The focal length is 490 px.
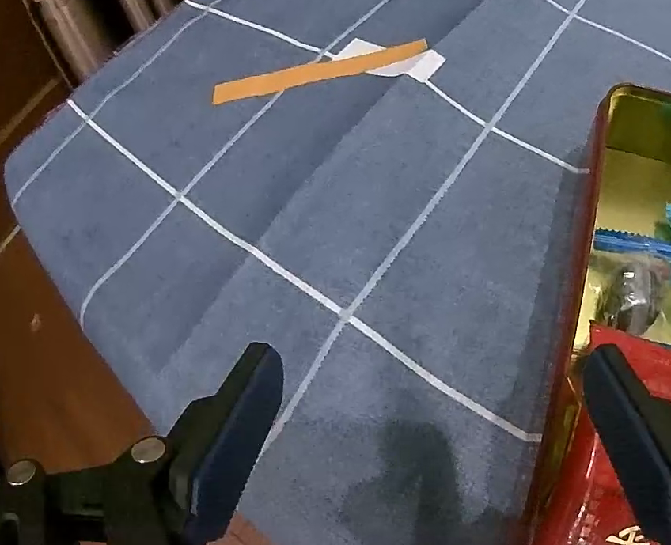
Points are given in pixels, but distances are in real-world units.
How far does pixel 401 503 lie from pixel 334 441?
1.39 inches

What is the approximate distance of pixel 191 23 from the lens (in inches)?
12.93

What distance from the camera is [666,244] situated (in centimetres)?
17.3

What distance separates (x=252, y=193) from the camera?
9.74 inches

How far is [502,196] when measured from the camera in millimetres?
217

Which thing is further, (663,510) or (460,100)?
(460,100)

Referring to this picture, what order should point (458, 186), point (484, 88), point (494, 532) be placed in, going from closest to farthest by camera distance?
point (494, 532) < point (458, 186) < point (484, 88)

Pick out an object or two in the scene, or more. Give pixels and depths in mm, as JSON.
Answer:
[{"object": "blue checked tablecloth", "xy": [357, 175], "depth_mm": 226}]

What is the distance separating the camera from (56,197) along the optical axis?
0.913ft

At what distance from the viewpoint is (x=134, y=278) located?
23.8cm

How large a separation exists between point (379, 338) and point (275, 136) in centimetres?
13.1

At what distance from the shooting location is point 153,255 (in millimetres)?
242

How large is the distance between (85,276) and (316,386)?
0.148 metres

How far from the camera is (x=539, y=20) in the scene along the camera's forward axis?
0.861 feet

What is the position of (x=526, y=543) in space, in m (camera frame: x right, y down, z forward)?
(0.051, 0.081, 0.118)

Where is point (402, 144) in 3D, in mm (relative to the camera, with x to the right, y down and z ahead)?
(32, -63, 231)

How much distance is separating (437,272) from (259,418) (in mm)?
127

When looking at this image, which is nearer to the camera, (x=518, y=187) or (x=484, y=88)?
(x=518, y=187)
